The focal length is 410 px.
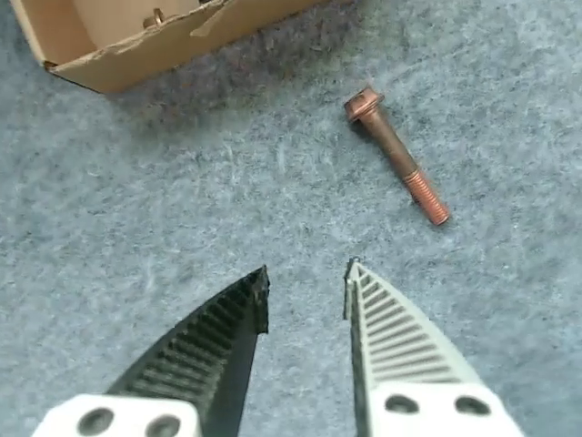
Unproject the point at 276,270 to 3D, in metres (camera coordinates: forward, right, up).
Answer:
(0.210, -0.008, -0.027)

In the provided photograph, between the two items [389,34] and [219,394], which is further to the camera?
[389,34]

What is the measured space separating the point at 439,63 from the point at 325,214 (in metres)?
0.092

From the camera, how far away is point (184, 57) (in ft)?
0.649

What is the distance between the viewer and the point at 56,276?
0.214m

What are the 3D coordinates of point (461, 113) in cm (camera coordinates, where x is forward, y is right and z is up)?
(20.2, 8.3, 5.1)

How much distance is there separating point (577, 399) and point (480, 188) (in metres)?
0.121

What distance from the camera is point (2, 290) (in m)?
0.216

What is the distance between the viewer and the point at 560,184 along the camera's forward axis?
202 mm

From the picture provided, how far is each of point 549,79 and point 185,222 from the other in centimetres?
19.3

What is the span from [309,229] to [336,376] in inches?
3.05

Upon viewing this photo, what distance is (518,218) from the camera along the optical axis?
0.670 ft

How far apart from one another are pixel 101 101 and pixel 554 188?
0.229 m

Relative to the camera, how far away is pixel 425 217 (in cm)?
20.6

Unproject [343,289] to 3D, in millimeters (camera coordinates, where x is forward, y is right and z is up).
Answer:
(210, 26, -36)

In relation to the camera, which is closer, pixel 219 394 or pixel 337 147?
pixel 219 394

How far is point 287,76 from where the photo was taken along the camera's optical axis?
204 mm

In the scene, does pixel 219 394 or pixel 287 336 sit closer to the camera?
pixel 219 394

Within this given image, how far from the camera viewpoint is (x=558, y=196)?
203mm

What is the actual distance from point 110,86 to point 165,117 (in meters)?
0.028

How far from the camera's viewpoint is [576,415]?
211 mm
